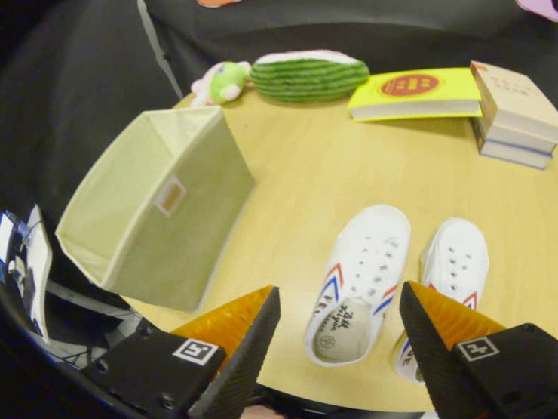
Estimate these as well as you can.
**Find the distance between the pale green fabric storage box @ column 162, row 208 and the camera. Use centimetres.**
25.1 centimetres

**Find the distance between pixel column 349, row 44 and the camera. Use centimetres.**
52.1 centimetres

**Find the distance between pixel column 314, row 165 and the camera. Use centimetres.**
40.3 centimetres

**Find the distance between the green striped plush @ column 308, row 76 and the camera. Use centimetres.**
43.0 centimetres

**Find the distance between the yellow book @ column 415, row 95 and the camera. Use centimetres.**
34.5 centimetres

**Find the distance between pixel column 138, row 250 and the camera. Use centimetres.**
22.6 centimetres

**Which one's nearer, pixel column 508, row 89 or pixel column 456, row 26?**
Pixel column 508, row 89

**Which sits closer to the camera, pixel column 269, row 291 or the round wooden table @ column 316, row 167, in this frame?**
Pixel column 269, row 291

